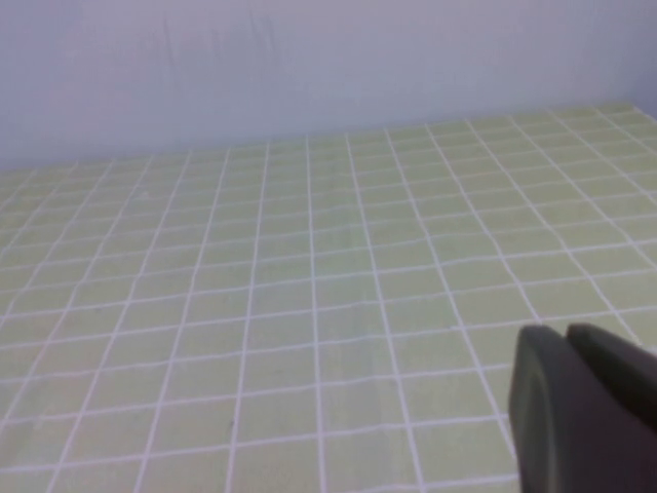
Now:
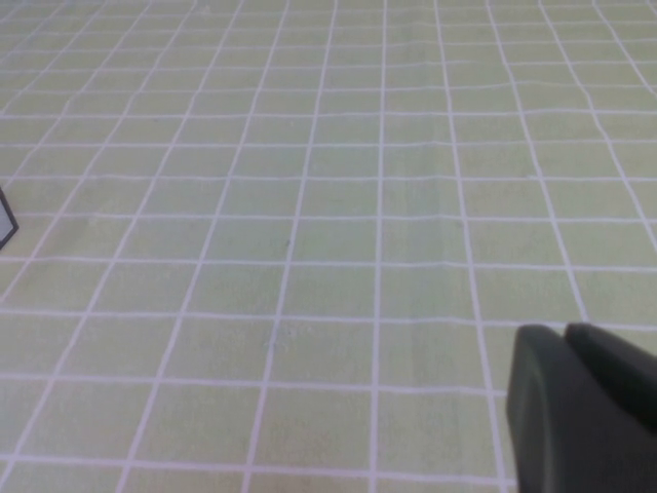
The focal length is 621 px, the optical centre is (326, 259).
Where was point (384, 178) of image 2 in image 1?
[320, 343]
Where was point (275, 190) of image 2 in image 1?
[217, 368]
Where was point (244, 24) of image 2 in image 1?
[181, 204]
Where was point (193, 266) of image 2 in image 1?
[139, 462]
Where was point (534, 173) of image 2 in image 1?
[456, 323]
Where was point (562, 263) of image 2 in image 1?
[491, 412]
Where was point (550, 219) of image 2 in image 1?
[476, 368]
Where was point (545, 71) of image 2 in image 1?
[455, 223]
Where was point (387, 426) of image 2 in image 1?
out of view
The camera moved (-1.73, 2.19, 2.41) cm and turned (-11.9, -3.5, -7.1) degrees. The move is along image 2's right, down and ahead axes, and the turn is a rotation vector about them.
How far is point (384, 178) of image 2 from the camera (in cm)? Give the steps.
Match in image 1: (320, 343)
Lens distortion: small
With the camera's turn undone = (320, 343) rotated by (11.9, 3.5, 7.1) degrees = (356, 215)
Disparity in y = 215 - 178 = 37 px
Pixels from centre = 215 - 259 = -44 px
Depth = (focal length * move down - pixels from centre * move ahead) / disparity = (621 * 2.19 - (-44) * 2.41) / 37 = (1359.99 - (-106.04)) / 37 = 1466.03 / 37 = 39.6 cm
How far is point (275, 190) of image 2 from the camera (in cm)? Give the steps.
Match in image 1: (217, 368)
Lens distortion: small
With the camera's turn undone = (217, 368) rotated by (11.9, 3.5, 7.1) degrees = (252, 226)
Disparity in y = 226 - 190 = 36 px
Pixels from centre = 226 - 259 = -33 px
Depth = (focal length * move down - pixels from centre * move ahead) / disparity = (621 * 2.19 - (-33) * 2.41) / 36 = (1359.99 - (-79.53)) / 36 = 1439.52 / 36 = 40.0 cm
